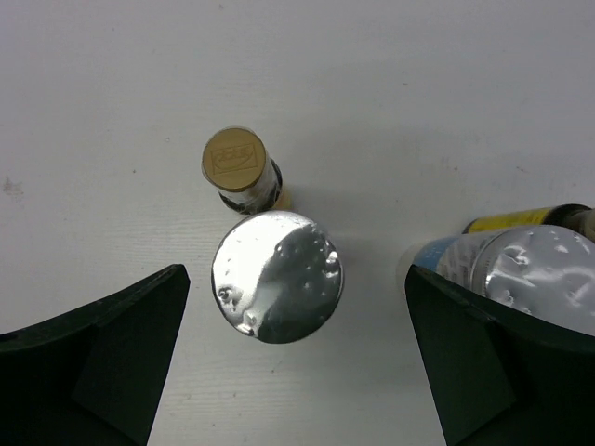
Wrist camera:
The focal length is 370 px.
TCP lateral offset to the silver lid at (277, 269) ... 7 mm left
